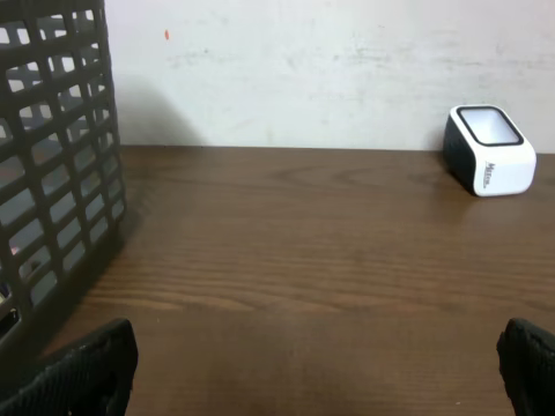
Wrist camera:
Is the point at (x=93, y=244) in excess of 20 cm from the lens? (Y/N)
Y

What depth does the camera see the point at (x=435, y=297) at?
About 32.3 cm

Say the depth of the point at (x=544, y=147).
About 57.6 cm

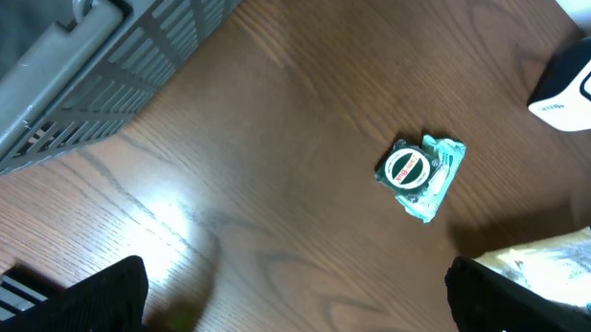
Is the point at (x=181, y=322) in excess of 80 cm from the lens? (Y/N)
N

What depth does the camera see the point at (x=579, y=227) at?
About 52.6 cm

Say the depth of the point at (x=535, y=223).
About 50.7 cm

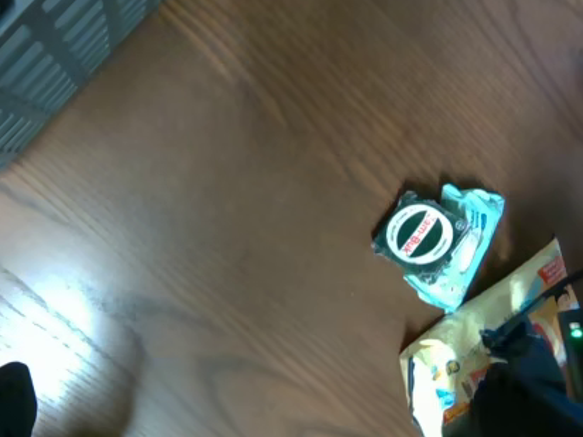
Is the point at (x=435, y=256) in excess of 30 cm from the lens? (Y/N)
Y

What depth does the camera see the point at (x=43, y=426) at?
About 38.3 cm

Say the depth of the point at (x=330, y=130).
About 42.9 cm

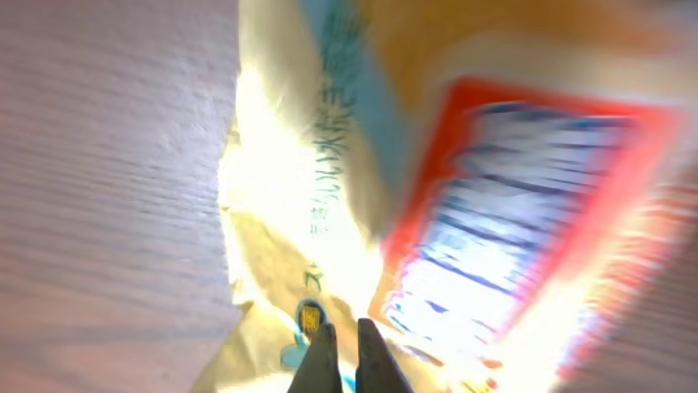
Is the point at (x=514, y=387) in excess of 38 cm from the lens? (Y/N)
N

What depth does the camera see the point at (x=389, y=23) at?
About 11.4 cm

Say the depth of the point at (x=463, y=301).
About 15.9 cm

